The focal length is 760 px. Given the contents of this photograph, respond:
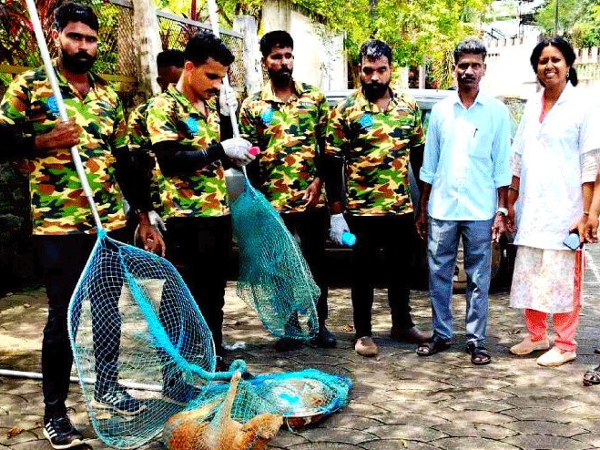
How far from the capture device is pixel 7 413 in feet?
13.9

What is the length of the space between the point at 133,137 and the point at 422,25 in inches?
586

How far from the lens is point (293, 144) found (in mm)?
5054

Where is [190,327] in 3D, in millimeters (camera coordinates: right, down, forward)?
(-575, 540, 4045)

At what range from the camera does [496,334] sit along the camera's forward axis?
5.73 m

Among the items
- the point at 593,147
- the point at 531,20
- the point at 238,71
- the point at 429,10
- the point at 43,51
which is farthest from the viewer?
the point at 531,20

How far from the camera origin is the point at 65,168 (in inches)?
146

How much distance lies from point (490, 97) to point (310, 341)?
2.09 metres

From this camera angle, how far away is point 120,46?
8881 mm

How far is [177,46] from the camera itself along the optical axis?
10503mm

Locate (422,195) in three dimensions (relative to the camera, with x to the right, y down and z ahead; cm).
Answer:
(83, -20, 521)

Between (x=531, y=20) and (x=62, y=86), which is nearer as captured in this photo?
(x=62, y=86)

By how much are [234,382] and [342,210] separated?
2.26m

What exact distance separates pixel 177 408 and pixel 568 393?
225cm

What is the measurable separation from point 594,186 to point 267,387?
235cm

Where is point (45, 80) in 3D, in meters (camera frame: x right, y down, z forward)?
(-1.21, -0.68, 3.65)

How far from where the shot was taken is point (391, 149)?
16.5ft

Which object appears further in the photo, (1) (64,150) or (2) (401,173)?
(2) (401,173)

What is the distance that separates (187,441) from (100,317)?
816 millimetres

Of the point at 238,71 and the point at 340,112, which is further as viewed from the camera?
the point at 238,71

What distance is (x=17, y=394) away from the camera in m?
4.51

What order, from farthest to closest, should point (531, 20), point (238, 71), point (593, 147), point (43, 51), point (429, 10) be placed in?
point (531, 20)
point (429, 10)
point (238, 71)
point (593, 147)
point (43, 51)

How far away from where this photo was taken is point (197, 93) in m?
4.37
